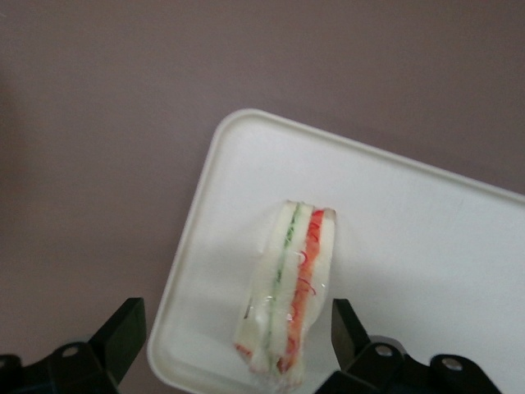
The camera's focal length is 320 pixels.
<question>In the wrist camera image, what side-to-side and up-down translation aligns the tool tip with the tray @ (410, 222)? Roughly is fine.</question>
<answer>Right 15 centimetres / up 1 centimetre</answer>
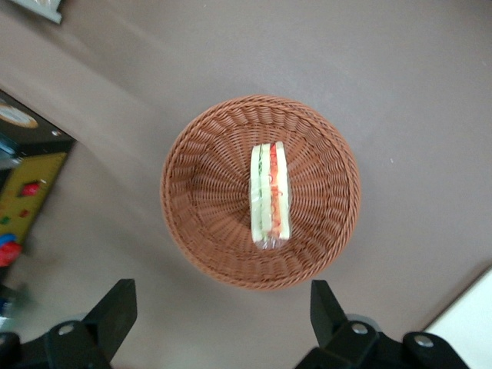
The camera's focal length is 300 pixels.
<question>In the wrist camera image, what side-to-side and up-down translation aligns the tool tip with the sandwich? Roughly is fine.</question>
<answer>Right 4 centimetres / up 1 centimetre</answer>
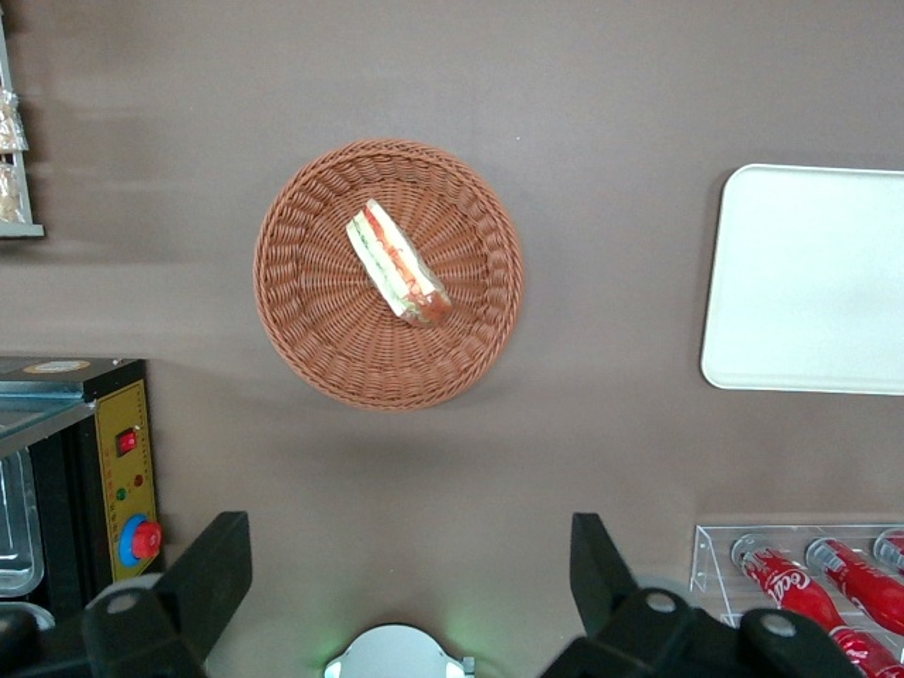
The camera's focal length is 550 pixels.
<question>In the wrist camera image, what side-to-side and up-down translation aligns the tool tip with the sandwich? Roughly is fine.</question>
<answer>Left 4 centimetres / up 7 centimetres</answer>
